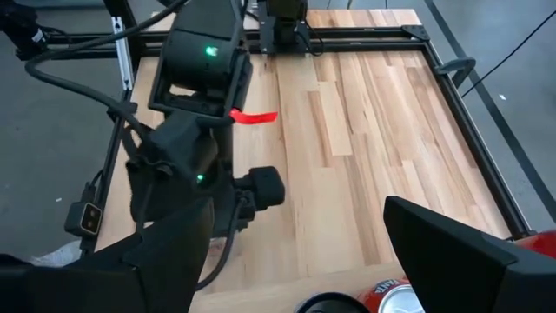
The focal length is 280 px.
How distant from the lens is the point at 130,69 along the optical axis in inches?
25.26

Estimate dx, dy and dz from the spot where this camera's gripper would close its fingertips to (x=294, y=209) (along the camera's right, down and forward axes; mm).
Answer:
(22, 74, 397)

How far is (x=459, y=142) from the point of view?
0.598 meters

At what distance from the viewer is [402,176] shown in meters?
0.550

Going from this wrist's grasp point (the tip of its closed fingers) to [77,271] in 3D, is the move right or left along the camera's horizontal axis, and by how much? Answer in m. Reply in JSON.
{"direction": "left", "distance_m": 0.042}

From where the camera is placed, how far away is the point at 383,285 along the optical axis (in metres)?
0.211

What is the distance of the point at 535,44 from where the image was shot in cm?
218.0

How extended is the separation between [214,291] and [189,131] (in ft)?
1.001

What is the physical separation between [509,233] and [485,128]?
5.097 feet

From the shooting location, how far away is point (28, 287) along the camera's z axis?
0.120ft

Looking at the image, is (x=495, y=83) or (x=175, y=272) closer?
(x=175, y=272)

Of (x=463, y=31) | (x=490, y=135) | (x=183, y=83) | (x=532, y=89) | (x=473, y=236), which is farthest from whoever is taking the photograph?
(x=463, y=31)

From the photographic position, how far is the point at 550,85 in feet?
6.414

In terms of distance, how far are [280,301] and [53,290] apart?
298 millimetres

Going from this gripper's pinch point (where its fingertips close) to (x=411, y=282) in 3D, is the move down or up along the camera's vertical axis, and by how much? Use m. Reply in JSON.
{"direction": "down", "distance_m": 0.021}

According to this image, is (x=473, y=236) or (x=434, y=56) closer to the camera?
(x=473, y=236)

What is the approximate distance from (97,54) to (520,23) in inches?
121.01

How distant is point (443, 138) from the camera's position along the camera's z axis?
1.970 ft

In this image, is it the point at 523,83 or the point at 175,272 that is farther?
the point at 523,83

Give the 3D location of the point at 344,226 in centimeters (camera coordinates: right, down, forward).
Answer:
(12.1, 11.9, 49.4)

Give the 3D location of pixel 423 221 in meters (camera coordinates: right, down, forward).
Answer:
(0.044, 0.018, 0.082)

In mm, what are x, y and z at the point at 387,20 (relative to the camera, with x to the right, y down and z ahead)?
(319, -392, 795)

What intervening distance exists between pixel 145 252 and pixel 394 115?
0.649 m

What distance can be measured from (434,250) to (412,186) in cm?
51.2

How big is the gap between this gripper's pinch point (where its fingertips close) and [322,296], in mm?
93

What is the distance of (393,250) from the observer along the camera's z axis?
47.5cm

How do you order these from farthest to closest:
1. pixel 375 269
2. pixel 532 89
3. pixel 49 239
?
pixel 532 89 > pixel 49 239 > pixel 375 269
